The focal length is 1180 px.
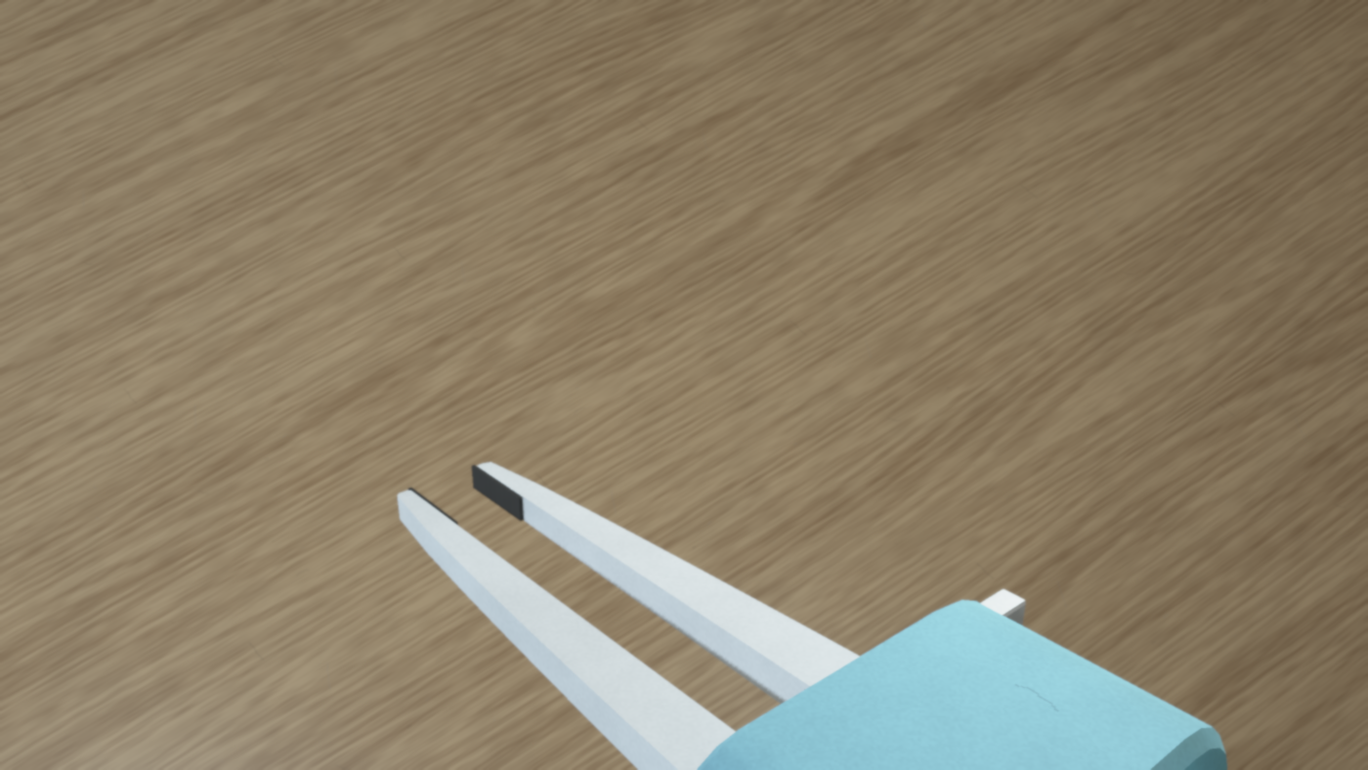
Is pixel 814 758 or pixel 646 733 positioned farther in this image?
pixel 646 733

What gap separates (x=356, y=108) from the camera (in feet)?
5.209

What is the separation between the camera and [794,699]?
7.15 inches

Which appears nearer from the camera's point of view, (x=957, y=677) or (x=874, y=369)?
(x=957, y=677)

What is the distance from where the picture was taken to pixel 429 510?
0.275 m

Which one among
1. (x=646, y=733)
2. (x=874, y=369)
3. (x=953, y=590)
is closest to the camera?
(x=646, y=733)

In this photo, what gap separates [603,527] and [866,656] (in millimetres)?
91

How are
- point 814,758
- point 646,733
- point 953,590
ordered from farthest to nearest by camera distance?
1. point 953,590
2. point 646,733
3. point 814,758

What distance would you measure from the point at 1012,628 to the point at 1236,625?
49.12 inches

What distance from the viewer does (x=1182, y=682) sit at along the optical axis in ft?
4.174

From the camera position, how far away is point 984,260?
4.872ft

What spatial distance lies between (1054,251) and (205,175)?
1.099 meters

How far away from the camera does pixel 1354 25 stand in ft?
5.349

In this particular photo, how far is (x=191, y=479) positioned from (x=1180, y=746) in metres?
1.367

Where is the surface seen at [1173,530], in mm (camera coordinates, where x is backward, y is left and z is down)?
(-1341, -555, 165)

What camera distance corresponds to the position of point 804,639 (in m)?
0.229

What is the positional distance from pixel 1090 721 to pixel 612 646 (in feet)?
0.295

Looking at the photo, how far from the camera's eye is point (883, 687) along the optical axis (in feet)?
0.604

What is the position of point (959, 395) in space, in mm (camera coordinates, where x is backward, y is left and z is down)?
(-1411, -328, 12)

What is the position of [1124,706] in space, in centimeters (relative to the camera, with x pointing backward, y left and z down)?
(-18.0, -6.7, 4.9)

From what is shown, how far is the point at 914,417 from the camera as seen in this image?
1.399 metres

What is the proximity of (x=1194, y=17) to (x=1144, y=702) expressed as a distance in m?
1.685
